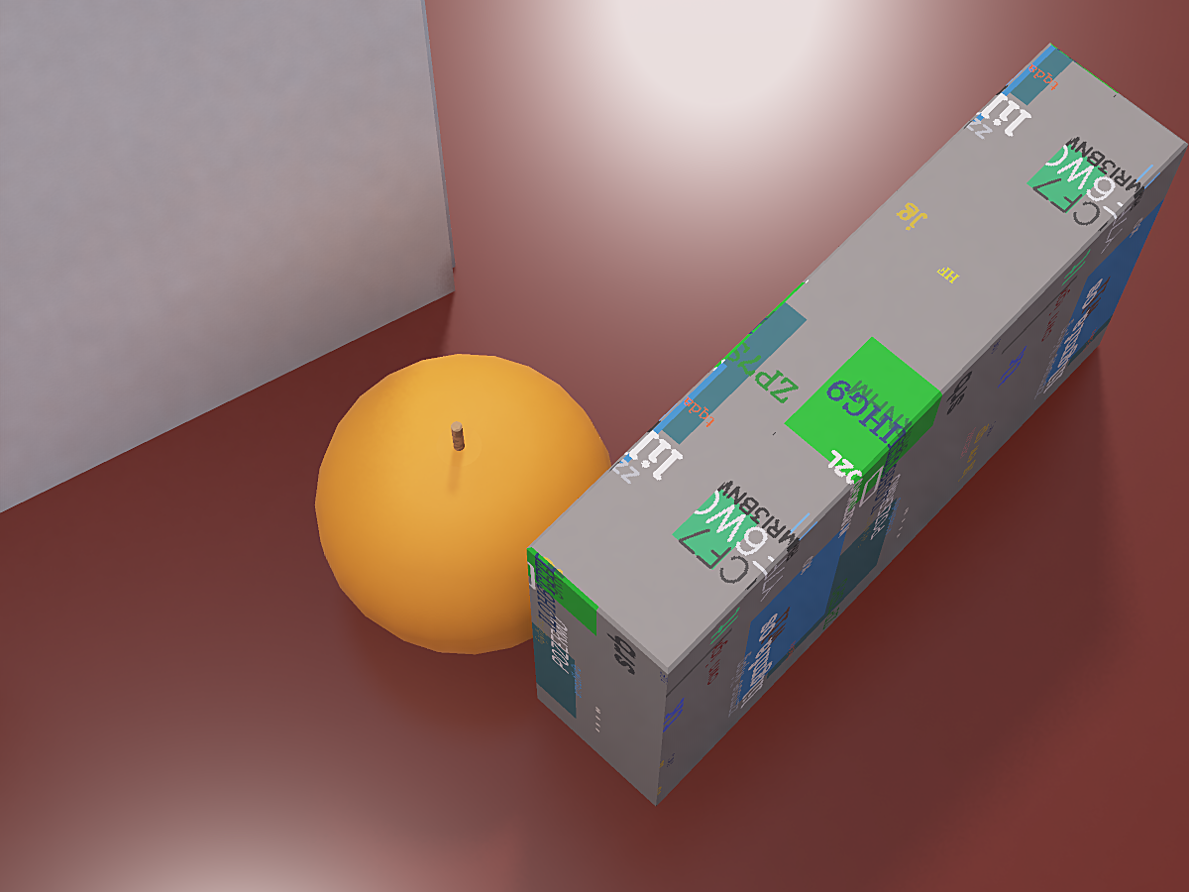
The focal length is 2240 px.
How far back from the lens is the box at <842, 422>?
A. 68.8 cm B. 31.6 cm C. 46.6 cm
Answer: C
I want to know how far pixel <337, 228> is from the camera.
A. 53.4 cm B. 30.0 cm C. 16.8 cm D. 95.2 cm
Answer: A
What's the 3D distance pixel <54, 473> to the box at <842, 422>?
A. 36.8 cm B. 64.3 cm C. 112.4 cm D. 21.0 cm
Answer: D
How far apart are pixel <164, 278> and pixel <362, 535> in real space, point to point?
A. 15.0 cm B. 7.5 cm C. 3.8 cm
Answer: B
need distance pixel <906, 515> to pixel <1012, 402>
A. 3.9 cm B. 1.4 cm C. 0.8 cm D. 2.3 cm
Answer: A
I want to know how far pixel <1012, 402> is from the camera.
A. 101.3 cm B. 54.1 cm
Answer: B
